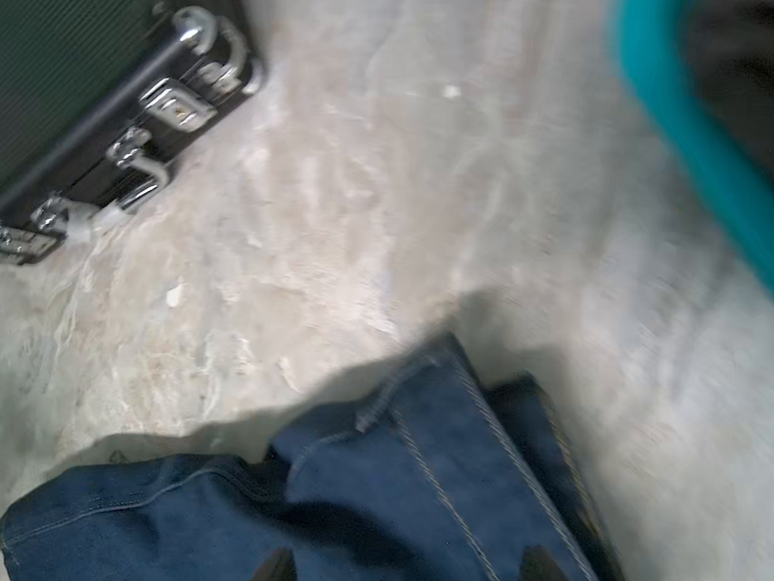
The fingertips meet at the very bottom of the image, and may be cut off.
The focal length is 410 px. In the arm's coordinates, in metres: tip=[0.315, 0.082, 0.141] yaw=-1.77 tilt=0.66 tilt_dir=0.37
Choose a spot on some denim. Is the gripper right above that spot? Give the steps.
Denim: at (408, 486)
Spot straight below the gripper: (478, 473)
Gap right in the picture: about -0.036 m
Gap up in the picture: about -0.010 m
Picture right, in the arm's axes = (cos(yaw), sin(yaw)) = (cos(-1.77), sin(-1.77)) = (-0.198, -0.980)
Picture up, in the arm's axes = (-sin(yaw), cos(yaw)) = (0.980, -0.198)
Move = gap right * picture right + gap up * picture up = -0.036 * (-0.198, -0.980) + (-0.010) * (0.980, -0.198) = (-0.003, 0.037) m
New position = tip + move = (0.315, 0.082) + (-0.003, 0.037) = (0.312, 0.119) m
Distance to move = sqrt((-0.003)^2 + 0.037^2) = 0.037 m
Lined up (within 0.02 m)? 0.037 >= 0.02, so no
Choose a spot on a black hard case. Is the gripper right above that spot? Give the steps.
Black hard case: at (71, 170)
Spot straight below the gripper: (478, 473)
Gap right in the picture: about -0.297 m
Gap up in the picture: about 0.182 m
Picture right, in the arm's axes = (cos(yaw), sin(yaw)) = (cos(-1.77), sin(-1.77)) = (-0.198, -0.980)
Picture up, in the arm's axes = (-sin(yaw), cos(yaw)) = (0.980, -0.198)
Move = gap right * picture right + gap up * picture up = -0.297 * (-0.198, -0.980) + 0.182 * (0.980, -0.198) = (0.237, 0.255) m
New position = tip + move = (0.315, 0.082) + (0.237, 0.255) = (0.552, 0.337) m
Distance to move = sqrt(0.237^2 + 0.255^2) = 0.348 m
Lined up (within 0.02 m)? 0.348 >= 0.02, so no
